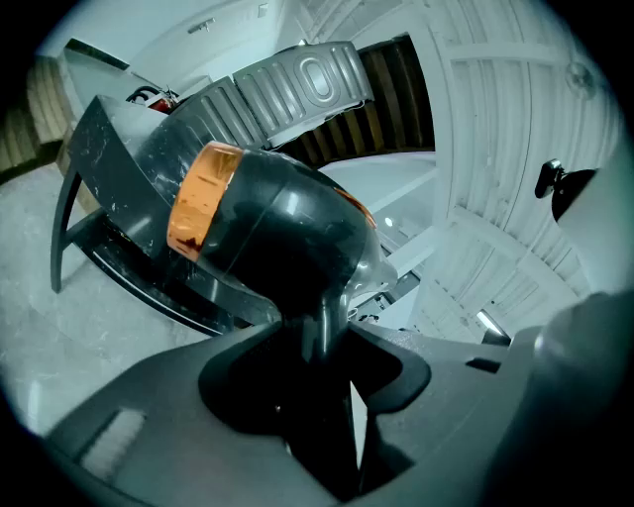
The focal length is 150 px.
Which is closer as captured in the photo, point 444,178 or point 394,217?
point 444,178

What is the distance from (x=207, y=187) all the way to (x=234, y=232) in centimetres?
2.8

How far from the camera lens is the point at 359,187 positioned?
1.600 m

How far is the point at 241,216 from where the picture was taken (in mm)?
68

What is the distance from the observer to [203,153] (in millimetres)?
62

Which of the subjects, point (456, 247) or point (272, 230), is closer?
point (272, 230)

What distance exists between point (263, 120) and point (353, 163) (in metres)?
1.901

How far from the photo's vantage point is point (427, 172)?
4.262ft

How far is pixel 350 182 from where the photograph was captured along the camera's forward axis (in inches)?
69.92

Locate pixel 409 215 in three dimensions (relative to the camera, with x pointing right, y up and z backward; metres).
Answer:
(4.104, 1.585, -5.907)

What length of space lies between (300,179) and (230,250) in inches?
2.09

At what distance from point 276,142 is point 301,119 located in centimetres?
24.3

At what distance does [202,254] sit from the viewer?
7.0 cm

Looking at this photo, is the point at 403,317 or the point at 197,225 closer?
the point at 197,225

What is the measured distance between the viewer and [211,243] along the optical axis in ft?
0.224

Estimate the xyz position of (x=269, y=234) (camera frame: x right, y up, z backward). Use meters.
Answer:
(-0.024, 0.009, -0.073)

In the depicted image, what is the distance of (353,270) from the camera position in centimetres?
9.0

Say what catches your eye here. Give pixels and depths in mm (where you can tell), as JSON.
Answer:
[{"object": "ribbed silver metal casing", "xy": [298, 84]}, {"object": "black stone counter", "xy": [110, 150]}, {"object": "glossy black hair dryer", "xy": [282, 239], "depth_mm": 75}]
